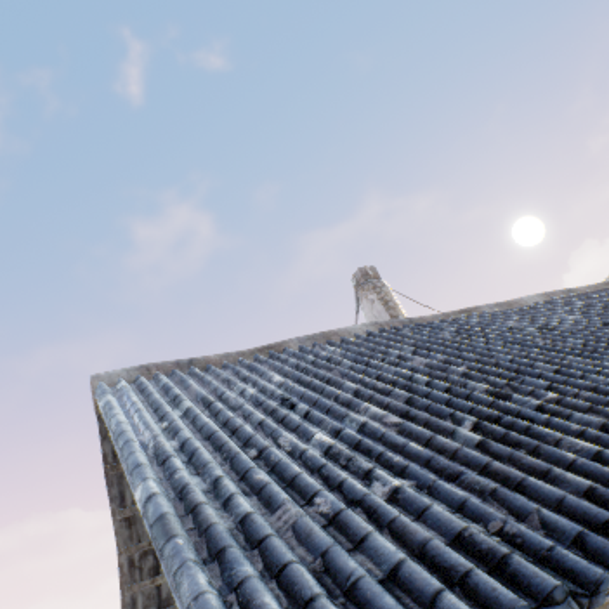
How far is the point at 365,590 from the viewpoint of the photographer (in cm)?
210

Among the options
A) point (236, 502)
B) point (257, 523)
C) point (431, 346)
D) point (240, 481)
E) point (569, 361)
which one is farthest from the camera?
point (431, 346)

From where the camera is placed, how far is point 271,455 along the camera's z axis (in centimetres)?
340

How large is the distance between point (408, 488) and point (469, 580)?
2.41 feet

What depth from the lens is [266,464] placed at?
11.1 ft

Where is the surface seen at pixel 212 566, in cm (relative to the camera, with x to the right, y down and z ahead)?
(-40, 114, 241)

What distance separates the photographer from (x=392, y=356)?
574 cm

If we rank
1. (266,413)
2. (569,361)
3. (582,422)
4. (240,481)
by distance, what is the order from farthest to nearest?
(569,361)
(266,413)
(582,422)
(240,481)

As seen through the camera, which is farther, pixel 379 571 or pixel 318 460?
pixel 318 460

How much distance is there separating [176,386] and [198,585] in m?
3.36

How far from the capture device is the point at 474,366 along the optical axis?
4.97 meters

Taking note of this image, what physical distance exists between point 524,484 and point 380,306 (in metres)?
8.96

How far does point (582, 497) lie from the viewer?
2716 millimetres

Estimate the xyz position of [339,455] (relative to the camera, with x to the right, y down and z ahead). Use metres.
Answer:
(0.21, 0.92, 3.38)

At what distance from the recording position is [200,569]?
2.32m

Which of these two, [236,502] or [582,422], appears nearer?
[236,502]

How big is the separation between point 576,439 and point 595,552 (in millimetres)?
1089

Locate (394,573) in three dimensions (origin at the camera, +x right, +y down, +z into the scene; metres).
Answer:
(0.35, 1.06, 2.21)

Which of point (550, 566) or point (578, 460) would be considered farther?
point (578, 460)

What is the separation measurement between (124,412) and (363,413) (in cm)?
207

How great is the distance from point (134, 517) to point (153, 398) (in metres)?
2.06

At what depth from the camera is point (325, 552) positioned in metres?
2.37

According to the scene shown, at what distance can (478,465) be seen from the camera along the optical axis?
3.10 meters
